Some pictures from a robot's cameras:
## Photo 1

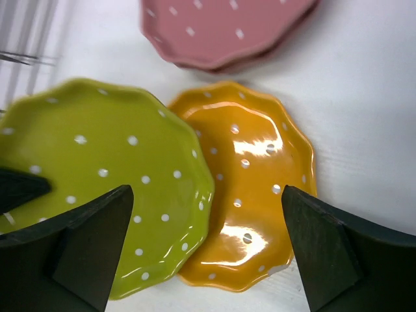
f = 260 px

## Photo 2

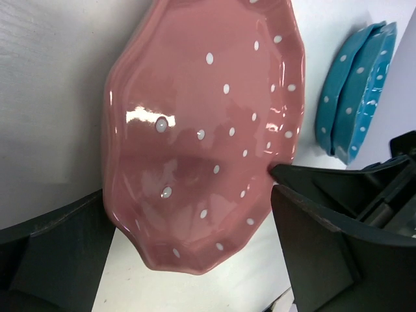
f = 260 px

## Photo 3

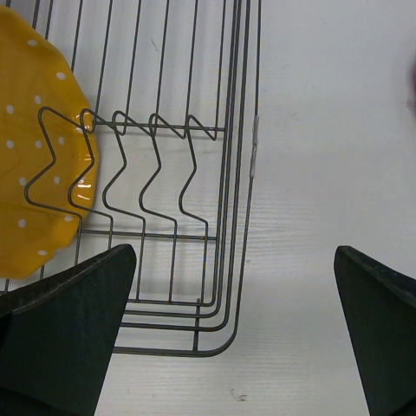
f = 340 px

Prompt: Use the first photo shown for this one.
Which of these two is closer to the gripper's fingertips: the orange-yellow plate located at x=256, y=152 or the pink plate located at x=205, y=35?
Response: the orange-yellow plate

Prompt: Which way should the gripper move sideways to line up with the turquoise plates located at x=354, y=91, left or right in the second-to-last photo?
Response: right

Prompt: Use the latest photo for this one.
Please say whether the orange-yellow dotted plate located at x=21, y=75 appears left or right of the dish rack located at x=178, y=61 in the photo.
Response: left

